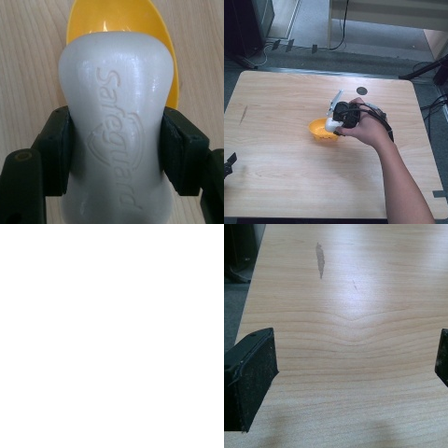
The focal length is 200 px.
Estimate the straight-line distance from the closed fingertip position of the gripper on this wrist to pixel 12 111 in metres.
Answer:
0.11

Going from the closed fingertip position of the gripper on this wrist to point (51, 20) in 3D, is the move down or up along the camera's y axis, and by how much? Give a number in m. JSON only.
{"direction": "up", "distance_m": 0.093}

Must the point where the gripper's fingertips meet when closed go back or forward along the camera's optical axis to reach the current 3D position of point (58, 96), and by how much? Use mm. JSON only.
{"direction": "forward", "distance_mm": 74}

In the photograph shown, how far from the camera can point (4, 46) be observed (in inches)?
7.05

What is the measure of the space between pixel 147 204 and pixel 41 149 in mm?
41

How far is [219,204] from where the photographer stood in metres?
0.06

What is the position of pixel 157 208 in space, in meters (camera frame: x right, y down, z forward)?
(0.016, 0.034, 0.073)

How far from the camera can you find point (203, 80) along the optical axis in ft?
0.69

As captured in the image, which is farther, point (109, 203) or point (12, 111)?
point (12, 111)

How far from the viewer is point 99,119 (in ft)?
0.22

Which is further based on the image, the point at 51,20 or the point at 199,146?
the point at 51,20

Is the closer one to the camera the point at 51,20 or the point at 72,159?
the point at 72,159

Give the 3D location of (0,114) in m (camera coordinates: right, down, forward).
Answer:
(-0.102, 0.002, 0.178)

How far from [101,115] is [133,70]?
18 mm

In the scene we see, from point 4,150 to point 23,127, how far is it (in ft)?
0.09

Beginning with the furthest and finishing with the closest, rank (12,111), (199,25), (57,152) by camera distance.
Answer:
(199,25)
(12,111)
(57,152)

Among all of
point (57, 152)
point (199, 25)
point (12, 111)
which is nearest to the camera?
point (57, 152)

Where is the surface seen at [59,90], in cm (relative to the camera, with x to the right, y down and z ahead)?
(-5.0, -2.0, 18.7)

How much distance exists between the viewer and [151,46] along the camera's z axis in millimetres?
71

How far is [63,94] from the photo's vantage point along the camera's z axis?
187mm

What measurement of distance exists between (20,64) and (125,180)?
0.520 feet

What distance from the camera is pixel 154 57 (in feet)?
0.23

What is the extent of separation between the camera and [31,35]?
183 millimetres

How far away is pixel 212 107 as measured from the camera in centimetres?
21.2

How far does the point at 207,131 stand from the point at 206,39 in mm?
93

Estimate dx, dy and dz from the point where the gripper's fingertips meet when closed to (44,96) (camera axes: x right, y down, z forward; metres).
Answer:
(-0.064, -0.021, 0.072)
